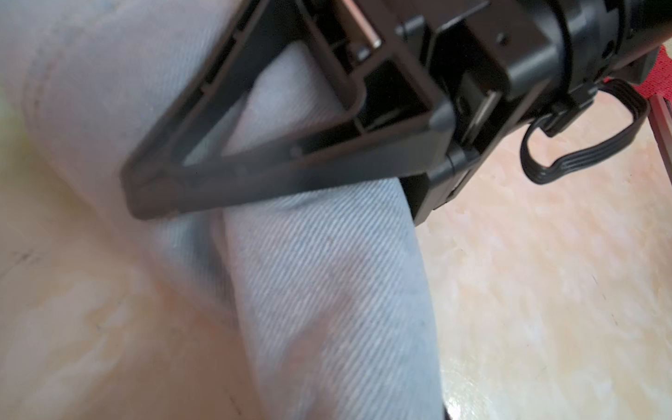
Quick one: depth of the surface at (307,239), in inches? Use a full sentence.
In camera coordinates, the surface at (307,239) has a depth of 3.0 in.

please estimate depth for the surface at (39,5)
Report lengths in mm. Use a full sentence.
From the lens, the surface at (39,5) is about 87 mm away.

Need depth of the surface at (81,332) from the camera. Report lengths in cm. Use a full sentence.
Looking through the camera, the surface at (81,332) is about 11.9 cm away.

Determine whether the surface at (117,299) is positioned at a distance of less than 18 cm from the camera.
Yes

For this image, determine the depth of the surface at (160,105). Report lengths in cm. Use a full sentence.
The surface at (160,105) appears at a camera distance of 8.5 cm.

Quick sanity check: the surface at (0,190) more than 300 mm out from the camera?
No

